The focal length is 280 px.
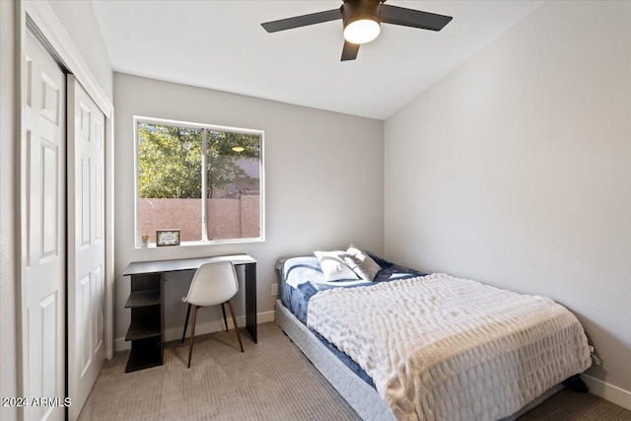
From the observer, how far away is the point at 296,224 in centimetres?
341

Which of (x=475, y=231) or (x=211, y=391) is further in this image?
(x=475, y=231)

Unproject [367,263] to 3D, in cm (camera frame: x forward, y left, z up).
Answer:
(302, -56, -58)

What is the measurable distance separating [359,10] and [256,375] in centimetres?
257

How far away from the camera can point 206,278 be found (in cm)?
238

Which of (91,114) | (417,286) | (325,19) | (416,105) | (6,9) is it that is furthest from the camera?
(416,105)

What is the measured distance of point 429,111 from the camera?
3.27 meters

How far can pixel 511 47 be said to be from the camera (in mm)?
2477

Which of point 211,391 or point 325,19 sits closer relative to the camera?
point 325,19

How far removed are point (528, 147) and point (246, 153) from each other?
2.74 m

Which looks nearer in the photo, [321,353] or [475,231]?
[321,353]

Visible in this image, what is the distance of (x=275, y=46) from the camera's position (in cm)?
242

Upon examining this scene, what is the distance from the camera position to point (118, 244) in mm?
2592

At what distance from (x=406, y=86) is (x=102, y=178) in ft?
10.4

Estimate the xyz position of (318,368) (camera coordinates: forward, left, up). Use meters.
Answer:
(2.21, -0.03, -1.25)

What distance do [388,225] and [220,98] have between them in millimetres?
2681

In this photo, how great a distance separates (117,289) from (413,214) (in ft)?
10.8

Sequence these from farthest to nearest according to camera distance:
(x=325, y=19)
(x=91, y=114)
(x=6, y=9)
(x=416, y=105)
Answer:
(x=416, y=105)
(x=91, y=114)
(x=325, y=19)
(x=6, y=9)

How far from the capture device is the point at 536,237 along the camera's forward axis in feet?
7.63

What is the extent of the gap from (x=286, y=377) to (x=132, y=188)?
7.20ft

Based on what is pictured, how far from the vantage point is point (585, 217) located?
204 cm

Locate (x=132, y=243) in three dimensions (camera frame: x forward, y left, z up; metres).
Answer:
(2.65, 1.74, -0.31)

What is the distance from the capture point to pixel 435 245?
10.6ft
